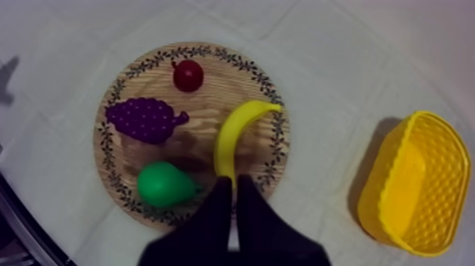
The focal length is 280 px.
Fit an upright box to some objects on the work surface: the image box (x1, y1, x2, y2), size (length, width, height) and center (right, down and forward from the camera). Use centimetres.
- yellow plastic basket: [358, 111, 470, 257]; [22.0, 19.4, 10.8]; [29.3, 8.6, 37.8] cm

